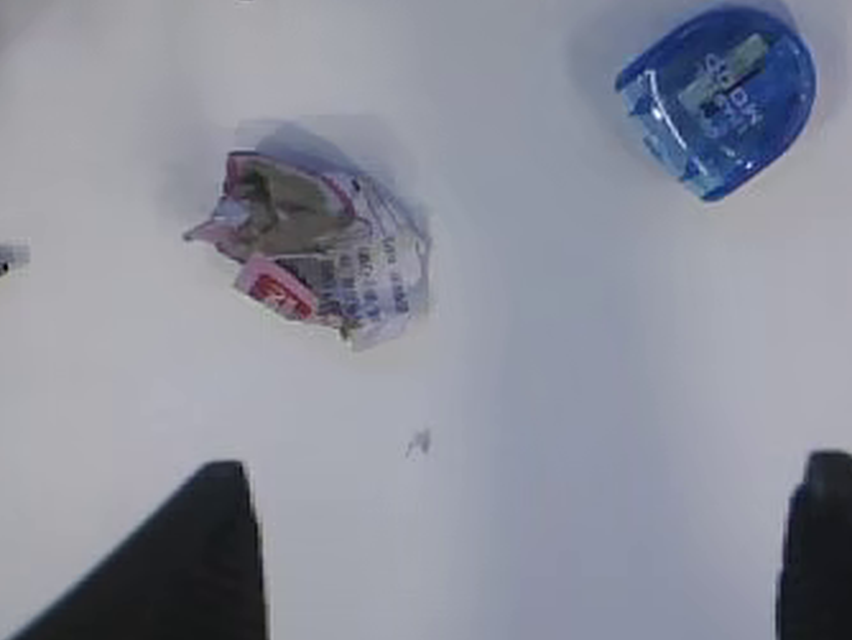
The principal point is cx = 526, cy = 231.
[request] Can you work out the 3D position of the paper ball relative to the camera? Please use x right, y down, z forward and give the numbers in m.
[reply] [-0.049, 0.003, 0.290]
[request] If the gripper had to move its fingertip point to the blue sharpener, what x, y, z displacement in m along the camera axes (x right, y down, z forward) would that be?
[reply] [0.044, -0.054, 0.149]
